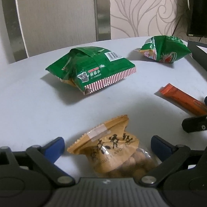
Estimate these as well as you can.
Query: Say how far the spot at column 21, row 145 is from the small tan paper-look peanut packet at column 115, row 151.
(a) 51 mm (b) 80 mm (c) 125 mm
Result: c
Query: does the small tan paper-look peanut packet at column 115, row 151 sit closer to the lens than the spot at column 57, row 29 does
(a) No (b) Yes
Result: b
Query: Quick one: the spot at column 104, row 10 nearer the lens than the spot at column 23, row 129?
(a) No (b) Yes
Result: a
